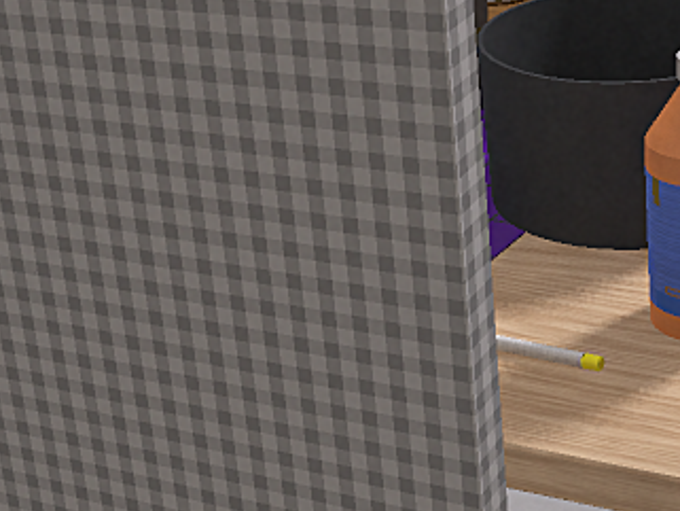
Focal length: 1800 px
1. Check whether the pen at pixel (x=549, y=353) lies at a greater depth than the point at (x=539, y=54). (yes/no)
no
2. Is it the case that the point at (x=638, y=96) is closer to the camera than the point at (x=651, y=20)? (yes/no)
yes
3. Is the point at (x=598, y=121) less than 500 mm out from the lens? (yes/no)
no
